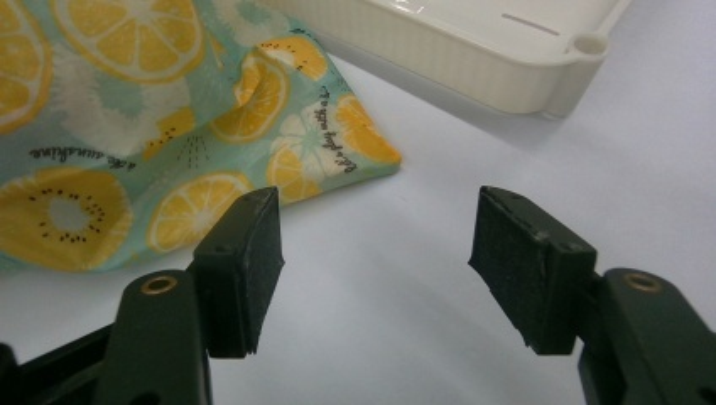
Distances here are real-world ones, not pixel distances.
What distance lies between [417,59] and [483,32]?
54 millimetres

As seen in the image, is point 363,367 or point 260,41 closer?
point 363,367

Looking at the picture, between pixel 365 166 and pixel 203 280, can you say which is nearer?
pixel 203 280

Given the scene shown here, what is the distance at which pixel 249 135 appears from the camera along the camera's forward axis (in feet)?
0.589

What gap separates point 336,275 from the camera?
16.2 centimetres

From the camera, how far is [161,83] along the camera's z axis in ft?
0.482

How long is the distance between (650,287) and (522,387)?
0.273 feet

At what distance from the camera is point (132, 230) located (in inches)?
6.25

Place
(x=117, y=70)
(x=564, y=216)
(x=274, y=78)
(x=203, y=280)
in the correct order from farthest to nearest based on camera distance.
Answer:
(x=274, y=78)
(x=564, y=216)
(x=117, y=70)
(x=203, y=280)

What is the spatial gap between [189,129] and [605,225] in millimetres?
185

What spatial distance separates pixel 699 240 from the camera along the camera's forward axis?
0.476 feet

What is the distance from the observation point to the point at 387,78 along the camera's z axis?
213 millimetres

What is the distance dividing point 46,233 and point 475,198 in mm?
182

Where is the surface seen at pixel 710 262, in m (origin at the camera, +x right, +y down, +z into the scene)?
(0.137, 0.023, 0.141)

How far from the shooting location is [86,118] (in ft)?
0.450

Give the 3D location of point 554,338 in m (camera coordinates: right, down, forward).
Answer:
(0.042, 0.029, 0.078)

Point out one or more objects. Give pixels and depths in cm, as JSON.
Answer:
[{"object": "citrus-print cloth", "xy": [102, 127], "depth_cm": 14.1}]

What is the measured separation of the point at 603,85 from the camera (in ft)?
0.617
